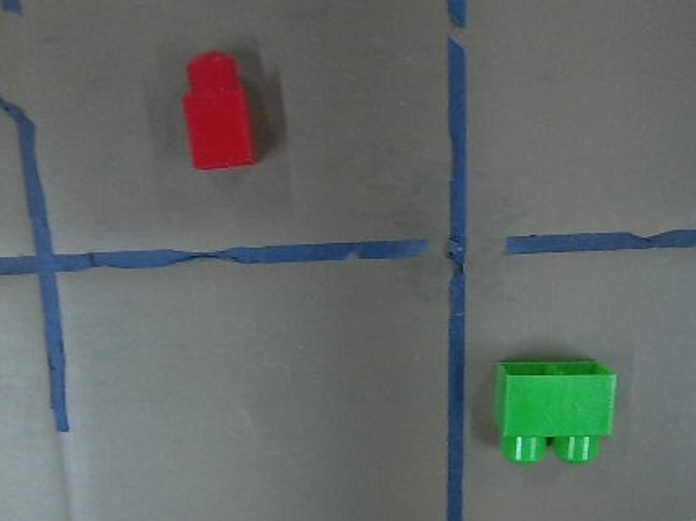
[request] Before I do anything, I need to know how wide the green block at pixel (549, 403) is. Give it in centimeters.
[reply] ~6.6 cm
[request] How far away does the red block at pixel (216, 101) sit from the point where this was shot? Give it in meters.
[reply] ~0.385 m
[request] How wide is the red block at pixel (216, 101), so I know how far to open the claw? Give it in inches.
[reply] ~1.3 in
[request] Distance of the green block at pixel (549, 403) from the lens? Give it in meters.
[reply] ~0.429 m
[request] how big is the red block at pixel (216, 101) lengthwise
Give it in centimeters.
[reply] ~5.9 cm
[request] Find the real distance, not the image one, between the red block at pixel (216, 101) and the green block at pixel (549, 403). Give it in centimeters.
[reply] ~24.4 cm
